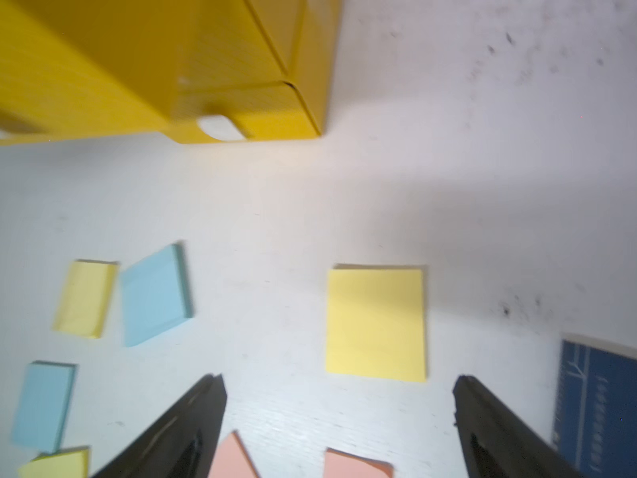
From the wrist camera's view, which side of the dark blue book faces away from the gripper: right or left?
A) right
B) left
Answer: A
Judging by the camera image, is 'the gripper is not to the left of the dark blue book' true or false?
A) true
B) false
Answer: B
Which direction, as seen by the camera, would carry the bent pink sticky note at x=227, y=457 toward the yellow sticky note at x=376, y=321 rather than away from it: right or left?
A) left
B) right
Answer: B
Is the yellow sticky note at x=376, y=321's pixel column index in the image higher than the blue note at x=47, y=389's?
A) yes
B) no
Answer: A
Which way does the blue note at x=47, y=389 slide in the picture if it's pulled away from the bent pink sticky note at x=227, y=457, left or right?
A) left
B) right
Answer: A
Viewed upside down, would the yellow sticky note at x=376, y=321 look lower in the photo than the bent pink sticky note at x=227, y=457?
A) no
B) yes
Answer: B
